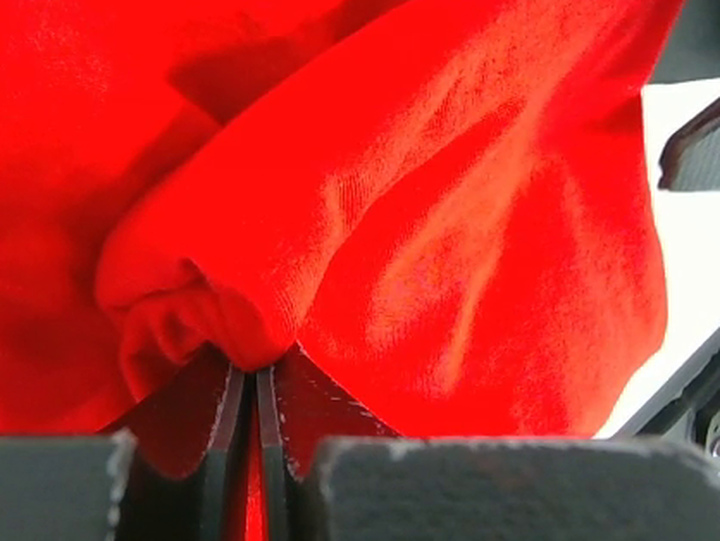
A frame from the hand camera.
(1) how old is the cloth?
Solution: Can't tell from a photo.
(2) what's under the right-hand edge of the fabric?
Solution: A flat white surface is under the fabric's right edge.
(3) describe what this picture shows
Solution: A close-up of bright red, folded fabric at the dark gripper jaws, with a white surface and some dark objects at the right edge.
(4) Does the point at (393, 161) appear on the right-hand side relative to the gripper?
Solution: yes
